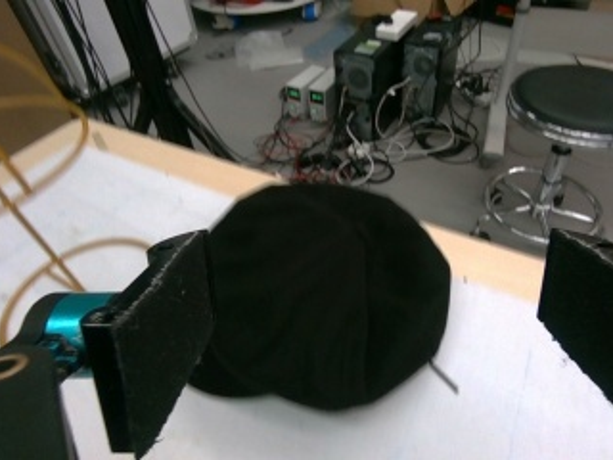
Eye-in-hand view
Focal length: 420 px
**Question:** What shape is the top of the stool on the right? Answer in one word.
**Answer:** Round

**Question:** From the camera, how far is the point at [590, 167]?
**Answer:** about 4.8 feet

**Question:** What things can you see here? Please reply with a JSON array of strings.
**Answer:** ["black fabric cap", "table", "gripper jaws", "stool", "cables", "electronic equipment", "floor"]

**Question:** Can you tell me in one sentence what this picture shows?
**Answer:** A black cap-like fabric item lies on a white-topped table between dark gripper jaws, with a stool and a tangle of cables and electronics on the floor behind.

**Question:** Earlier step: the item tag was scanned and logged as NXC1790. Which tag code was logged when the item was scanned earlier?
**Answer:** NXC1790

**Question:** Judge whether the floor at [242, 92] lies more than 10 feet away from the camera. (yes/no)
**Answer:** no

